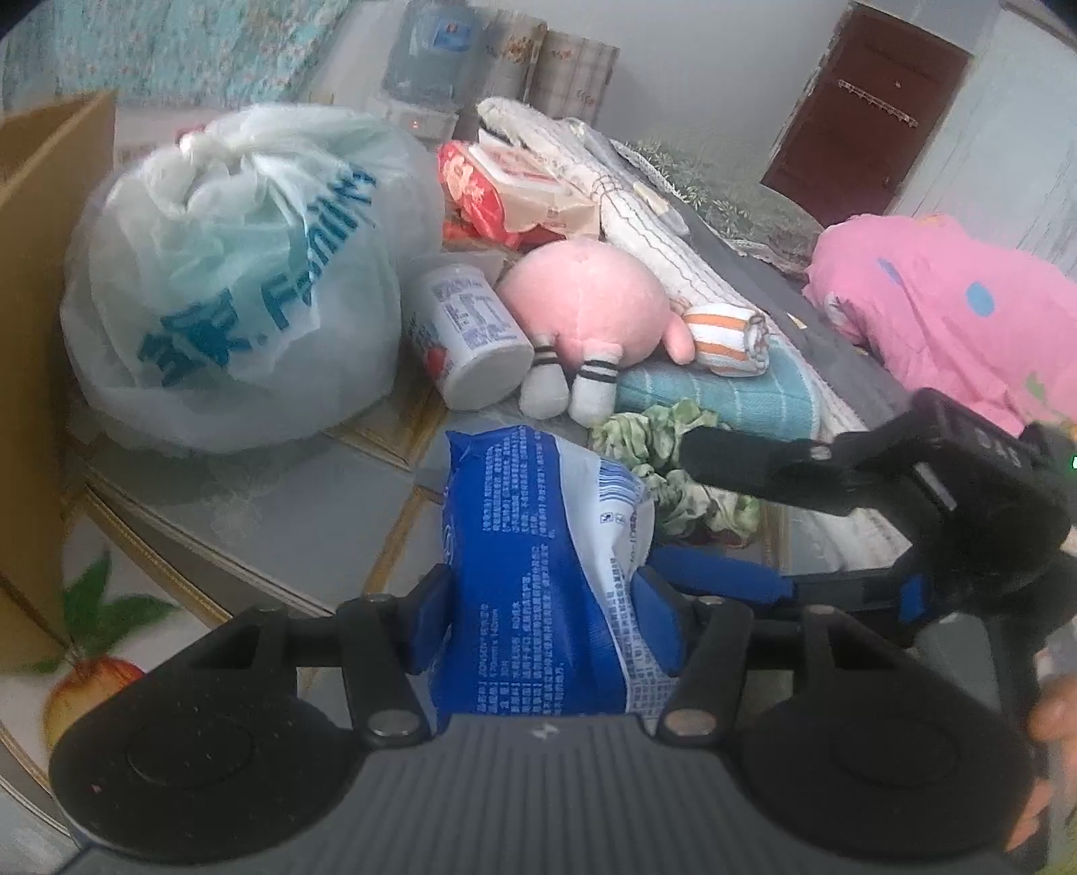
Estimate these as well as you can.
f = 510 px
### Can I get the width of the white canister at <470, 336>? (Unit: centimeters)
4.9

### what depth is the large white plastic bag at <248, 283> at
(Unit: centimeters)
15.1

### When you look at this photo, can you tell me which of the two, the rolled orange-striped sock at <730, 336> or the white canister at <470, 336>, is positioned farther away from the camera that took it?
rolled orange-striped sock

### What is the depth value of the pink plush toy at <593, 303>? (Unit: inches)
9.9

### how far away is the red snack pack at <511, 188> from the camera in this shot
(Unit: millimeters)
384

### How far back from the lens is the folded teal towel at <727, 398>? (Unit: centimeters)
27.6

